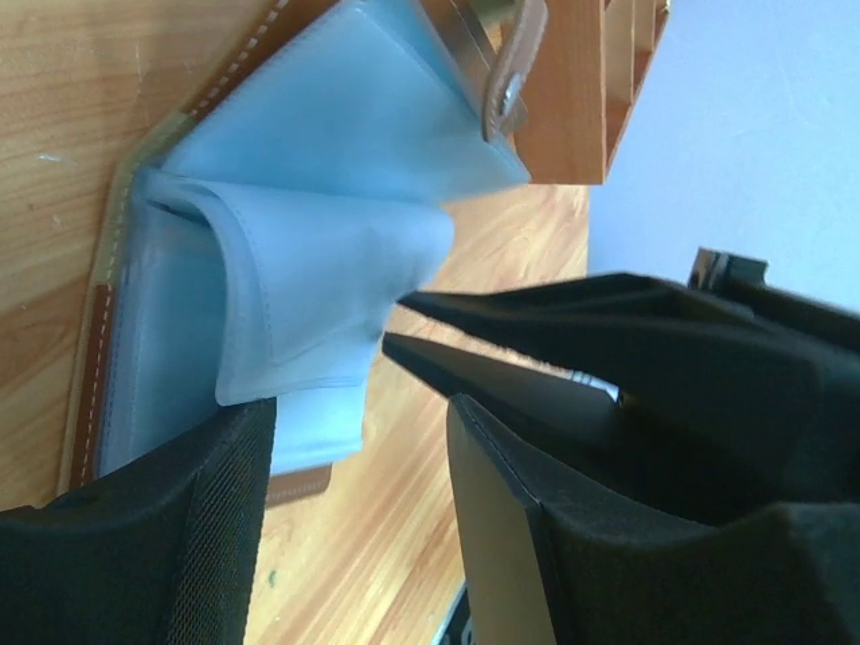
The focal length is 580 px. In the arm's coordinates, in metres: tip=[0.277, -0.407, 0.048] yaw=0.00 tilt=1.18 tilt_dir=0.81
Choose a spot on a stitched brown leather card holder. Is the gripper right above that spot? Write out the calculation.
Stitched brown leather card holder: pixel (98, 363)
Where the gripper would land: (363, 400)
Gap right in the picture ≈ -0.049 m
Gap up in the picture ≈ 0.013 m
Picture right, in the arm's axes = (cos(yaw), sin(yaw)) = (cos(0.00), sin(0.00)) = (1.000, 0.000)
Picture up, in the arm's axes = (-sin(yaw), cos(yaw)) = (0.000, 1.000)
Move = gap right × picture right + gap up × picture up = -0.049 × (1.000, 0.000) + 0.013 × (0.000, 1.000) = (-0.049, 0.013) m
Goal = tip + move = (0.277, -0.407) + (-0.049, 0.013) = (0.228, -0.394) m
Distance to move = √((-0.049)² + 0.013²) = 0.051 m
Lined up (within 0.02 m)? 0.051 ≥ 0.02, so no
